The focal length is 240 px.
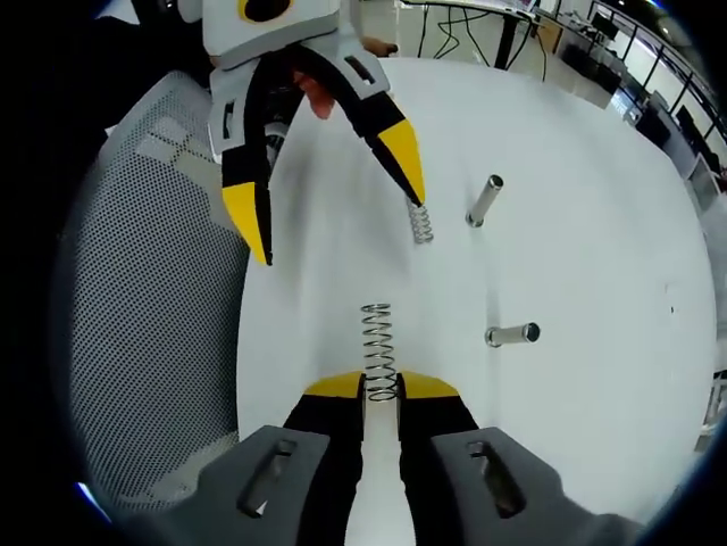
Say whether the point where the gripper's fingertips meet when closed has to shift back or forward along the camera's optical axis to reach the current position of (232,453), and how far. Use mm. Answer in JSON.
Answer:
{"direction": "back", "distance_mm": 81}

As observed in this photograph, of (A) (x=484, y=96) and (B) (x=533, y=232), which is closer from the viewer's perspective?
(B) (x=533, y=232)

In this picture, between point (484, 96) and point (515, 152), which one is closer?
point (515, 152)

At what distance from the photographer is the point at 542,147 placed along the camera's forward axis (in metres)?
0.228

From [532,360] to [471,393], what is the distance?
5.8 centimetres

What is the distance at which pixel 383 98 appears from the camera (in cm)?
11.1

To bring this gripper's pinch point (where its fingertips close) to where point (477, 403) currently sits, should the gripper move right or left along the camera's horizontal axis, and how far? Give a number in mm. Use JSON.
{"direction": "right", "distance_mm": 75}

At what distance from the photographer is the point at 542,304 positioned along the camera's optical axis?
16.8 centimetres

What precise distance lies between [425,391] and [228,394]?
0.212 m

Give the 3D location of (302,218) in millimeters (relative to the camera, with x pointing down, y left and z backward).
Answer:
(-46, 65, -213)

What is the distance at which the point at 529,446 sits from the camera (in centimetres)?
12.8

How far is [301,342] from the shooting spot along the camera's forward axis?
6.95 inches

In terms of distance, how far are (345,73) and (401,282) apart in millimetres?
152

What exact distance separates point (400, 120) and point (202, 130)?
0.691ft

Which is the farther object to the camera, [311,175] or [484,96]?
[484,96]

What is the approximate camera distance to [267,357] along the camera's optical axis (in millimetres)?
175

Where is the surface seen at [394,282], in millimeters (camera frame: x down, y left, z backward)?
(10, -17, -186)

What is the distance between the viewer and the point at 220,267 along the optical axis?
20.8 centimetres

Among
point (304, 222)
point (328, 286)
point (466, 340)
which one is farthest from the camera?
point (304, 222)

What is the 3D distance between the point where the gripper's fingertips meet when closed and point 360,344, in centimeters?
5.0

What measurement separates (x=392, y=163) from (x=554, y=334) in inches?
7.45

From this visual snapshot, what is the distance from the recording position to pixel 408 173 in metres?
0.123

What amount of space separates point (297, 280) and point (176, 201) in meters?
0.142

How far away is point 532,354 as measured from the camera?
156mm

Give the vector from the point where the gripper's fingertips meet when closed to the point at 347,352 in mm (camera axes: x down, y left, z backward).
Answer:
(0, 23, -46)

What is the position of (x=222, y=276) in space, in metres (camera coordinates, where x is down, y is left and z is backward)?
(0.008, 0.152, -0.209)

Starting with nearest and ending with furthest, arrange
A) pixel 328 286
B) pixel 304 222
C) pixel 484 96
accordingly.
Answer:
1. pixel 328 286
2. pixel 304 222
3. pixel 484 96
